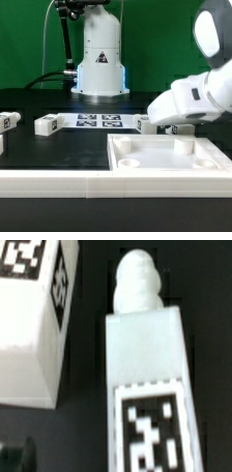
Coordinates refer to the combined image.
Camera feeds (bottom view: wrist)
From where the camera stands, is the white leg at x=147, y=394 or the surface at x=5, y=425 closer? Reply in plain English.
The white leg at x=147, y=394, it seems.
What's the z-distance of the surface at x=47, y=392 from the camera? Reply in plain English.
11.2 cm, roughly.
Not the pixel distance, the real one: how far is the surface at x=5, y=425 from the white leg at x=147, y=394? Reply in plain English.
I get 7.3 cm.
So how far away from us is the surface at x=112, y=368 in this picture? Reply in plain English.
Somewhere near 9.0 cm.
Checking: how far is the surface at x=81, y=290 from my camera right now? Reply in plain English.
Its depth is about 14.4 cm.
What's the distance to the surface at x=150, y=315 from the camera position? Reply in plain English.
Roughly 9.6 cm from the viewpoint.
